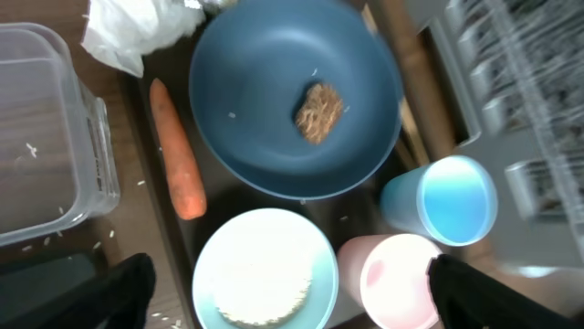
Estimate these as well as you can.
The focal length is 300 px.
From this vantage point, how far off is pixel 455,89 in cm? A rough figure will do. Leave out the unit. 34
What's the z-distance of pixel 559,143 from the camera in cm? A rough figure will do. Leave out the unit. 27
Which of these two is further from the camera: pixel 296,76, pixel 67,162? pixel 296,76
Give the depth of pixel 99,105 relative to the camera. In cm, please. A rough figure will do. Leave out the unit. 26
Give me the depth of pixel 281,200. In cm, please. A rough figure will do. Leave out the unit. 30
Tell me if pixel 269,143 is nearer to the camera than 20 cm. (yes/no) No.
